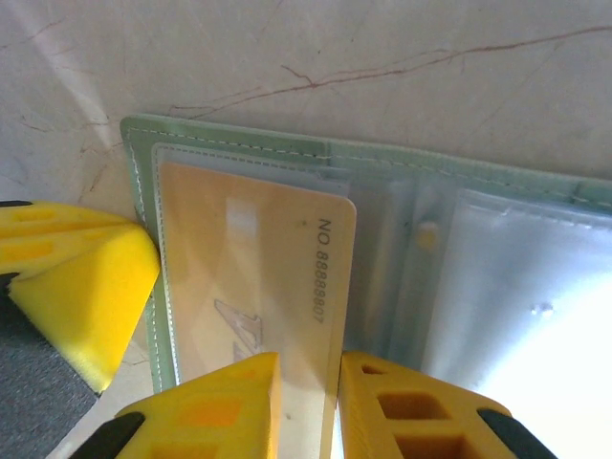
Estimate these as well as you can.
Please identify which of pixel (431, 190) and the gold card @ (249, 257) is nearest the camera.
Pixel (431, 190).
Pixel (296, 193) or pixel (163, 308), farther from camera?
Pixel (163, 308).
Between pixel (27, 152) and pixel (360, 437), what's closest to the camera?
Pixel (360, 437).
distance from the gold card @ (249, 257) to pixel (432, 270)?
4.5 cm.
Less than 13 cm between the lens and pixel (170, 200)? Write 1 for yes and 0 for no.
1
